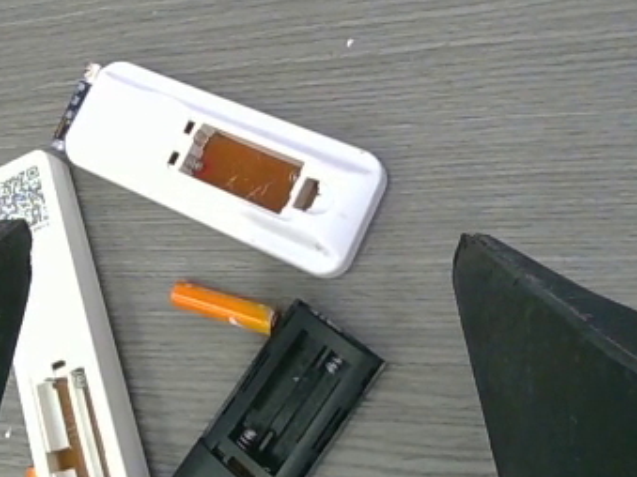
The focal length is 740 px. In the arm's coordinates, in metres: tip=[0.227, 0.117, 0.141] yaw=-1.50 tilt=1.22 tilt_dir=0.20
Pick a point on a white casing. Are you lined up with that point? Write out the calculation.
White casing: at (126, 132)
Going straight down, the gripper lands at: (365, 315)
Error right in the image: about -0.089 m
Error up in the image: about 0.073 m
Image right, in the arm's axes = (cos(yaw), sin(yaw)) = (cos(-1.50), sin(-1.50)) = (0.071, -0.997)
Image up, in the arm's axes = (-sin(yaw), cos(yaw)) = (0.997, 0.071)
Move = error right * image right + error up * image up = -0.089 * (0.071, -0.997) + 0.073 * (0.997, 0.071) = (0.066, 0.094) m
Target = tip + move = (0.227, 0.117) + (0.066, 0.094) = (0.293, 0.211) m
Distance to move = sqrt(0.066^2 + 0.094^2) = 0.115 m
Lined up (within 0.02 m)? 0.115 >= 0.02, so no
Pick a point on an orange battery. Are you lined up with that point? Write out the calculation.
Orange battery: at (205, 301)
Going straight down, the gripper lands at: (365, 315)
Error right in the image: about -0.058 m
Error up in the image: about 0.006 m
Image right, in the arm's axes = (cos(yaw), sin(yaw)) = (cos(-1.50), sin(-1.50)) = (0.071, -0.997)
Image up, in the arm's axes = (-sin(yaw), cos(yaw)) = (0.997, 0.071)
Move = error right * image right + error up * image up = -0.058 * (0.071, -0.997) + 0.006 * (0.997, 0.071) = (0.002, 0.058) m
Target = tip + move = (0.227, 0.117) + (0.002, 0.058) = (0.229, 0.175) m
Distance to move = sqrt(0.002^2 + 0.058^2) = 0.058 m
Lined up (within 0.02 m)? 0.058 >= 0.02, so no
